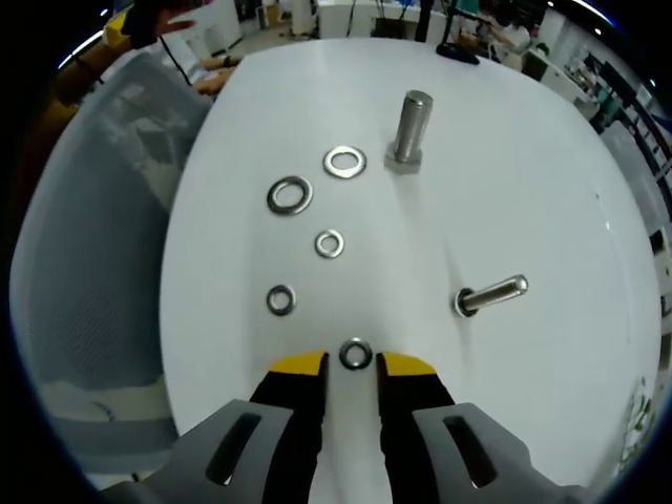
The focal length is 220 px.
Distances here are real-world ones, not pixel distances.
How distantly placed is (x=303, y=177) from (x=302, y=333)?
11.4 centimetres

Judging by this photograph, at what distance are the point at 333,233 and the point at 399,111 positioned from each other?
0.162m

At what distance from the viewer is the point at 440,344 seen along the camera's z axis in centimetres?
12.1

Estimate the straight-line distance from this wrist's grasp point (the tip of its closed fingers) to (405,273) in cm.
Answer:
6.2

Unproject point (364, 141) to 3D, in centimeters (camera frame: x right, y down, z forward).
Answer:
(1.8, -10.2, 17.9)

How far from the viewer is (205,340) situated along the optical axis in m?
0.122

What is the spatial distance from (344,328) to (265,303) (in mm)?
52

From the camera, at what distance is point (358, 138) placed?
18.0cm

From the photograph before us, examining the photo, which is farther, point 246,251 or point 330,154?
point 330,154

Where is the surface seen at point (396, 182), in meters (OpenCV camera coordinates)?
(0.040, -0.057, 0.162)

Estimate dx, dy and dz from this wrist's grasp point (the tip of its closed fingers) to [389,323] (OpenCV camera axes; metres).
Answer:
(0.022, -0.021, 0.001)

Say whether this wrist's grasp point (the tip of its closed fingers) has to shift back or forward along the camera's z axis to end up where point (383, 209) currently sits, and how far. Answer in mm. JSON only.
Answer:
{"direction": "forward", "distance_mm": 28}

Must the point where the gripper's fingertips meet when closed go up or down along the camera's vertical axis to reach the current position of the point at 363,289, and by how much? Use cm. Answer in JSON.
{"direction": "up", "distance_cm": 4.2}

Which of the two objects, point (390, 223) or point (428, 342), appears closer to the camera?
point (428, 342)

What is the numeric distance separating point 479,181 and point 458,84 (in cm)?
22.4

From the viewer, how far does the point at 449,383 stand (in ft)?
0.366

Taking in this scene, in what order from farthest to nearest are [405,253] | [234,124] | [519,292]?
[234,124]
[405,253]
[519,292]

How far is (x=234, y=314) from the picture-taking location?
12.9cm

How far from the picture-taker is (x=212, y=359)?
0.118m

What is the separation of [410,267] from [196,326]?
152mm

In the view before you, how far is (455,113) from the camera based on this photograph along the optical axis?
20.1cm

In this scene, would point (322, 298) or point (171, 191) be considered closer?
point (322, 298)

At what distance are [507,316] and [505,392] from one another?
0.057 meters

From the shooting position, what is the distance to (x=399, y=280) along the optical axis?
0.136m

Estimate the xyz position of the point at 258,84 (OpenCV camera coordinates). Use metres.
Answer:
(-0.126, -0.250, 0.234)

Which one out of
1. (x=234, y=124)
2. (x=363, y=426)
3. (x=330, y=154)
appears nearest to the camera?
(x=363, y=426)

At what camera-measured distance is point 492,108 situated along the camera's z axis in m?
0.217
